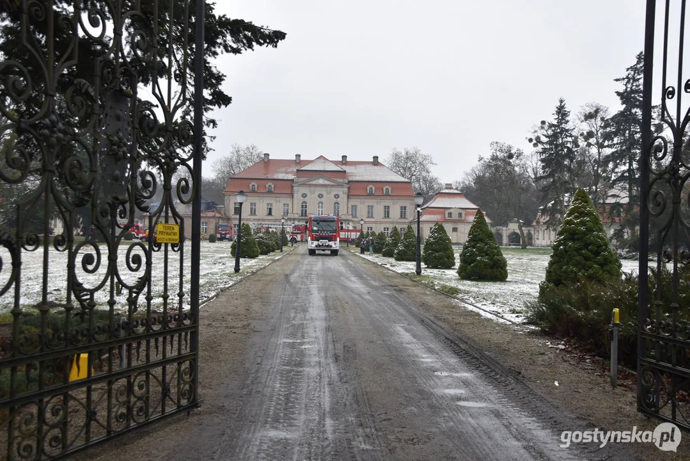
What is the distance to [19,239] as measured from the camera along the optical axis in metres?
3.05

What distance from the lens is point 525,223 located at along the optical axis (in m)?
78.3

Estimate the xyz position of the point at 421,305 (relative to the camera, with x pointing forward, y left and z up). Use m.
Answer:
(12.33, -1.87, -1.85)

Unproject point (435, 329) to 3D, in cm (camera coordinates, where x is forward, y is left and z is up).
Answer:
(916, -165, -180)

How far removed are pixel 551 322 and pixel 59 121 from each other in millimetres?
8096

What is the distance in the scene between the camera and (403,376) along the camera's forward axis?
5965mm

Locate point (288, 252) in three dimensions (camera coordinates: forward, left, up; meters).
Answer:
(44.03, 5.00, -1.94)

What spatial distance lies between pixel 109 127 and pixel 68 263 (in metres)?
1.13

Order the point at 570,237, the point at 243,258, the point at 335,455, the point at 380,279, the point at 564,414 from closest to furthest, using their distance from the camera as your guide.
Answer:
the point at 335,455
the point at 564,414
the point at 570,237
the point at 380,279
the point at 243,258

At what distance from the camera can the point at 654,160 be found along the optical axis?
520 centimetres

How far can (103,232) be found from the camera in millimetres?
3746

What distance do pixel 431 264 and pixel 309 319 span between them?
17.2 m

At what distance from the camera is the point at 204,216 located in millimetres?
78562

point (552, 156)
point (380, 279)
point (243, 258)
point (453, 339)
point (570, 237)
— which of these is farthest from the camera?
point (552, 156)

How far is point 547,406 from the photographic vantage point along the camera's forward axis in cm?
497

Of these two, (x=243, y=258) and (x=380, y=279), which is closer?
(x=380, y=279)

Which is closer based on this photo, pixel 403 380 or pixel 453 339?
pixel 403 380

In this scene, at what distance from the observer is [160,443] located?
3.91m

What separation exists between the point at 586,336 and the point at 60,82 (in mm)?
8229

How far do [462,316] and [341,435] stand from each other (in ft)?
23.0

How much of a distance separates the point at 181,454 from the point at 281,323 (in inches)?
230

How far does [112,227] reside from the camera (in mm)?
3848

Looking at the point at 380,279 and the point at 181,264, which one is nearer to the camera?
the point at 181,264
